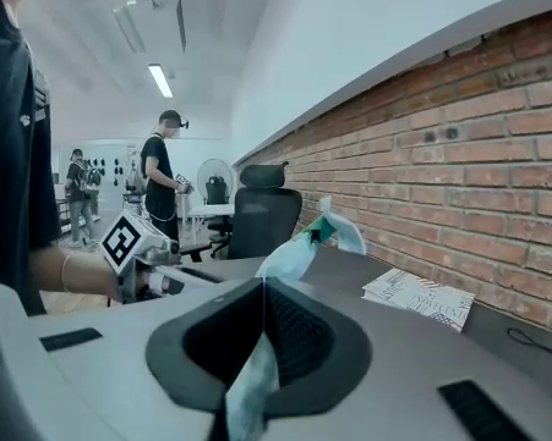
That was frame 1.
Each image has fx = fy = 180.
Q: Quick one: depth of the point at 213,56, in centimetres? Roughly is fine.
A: 223 cm
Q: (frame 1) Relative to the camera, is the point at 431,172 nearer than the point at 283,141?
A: yes
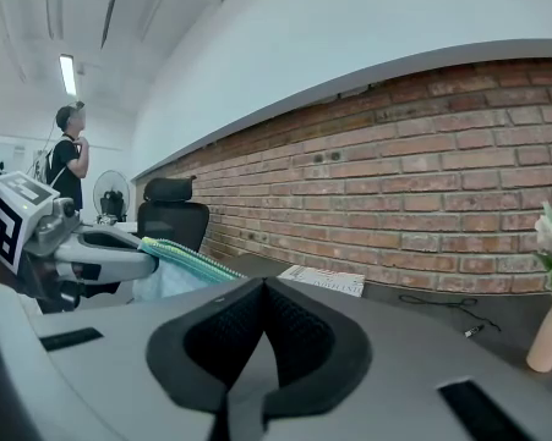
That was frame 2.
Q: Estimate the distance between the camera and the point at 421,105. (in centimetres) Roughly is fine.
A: 42 cm
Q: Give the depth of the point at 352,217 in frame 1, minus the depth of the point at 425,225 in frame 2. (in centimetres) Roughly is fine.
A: 35 cm
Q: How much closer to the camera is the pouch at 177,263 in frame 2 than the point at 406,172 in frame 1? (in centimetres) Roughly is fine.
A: 36 cm
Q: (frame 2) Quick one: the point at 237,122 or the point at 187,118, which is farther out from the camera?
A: the point at 187,118
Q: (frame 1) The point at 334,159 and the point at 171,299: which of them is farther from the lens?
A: the point at 334,159
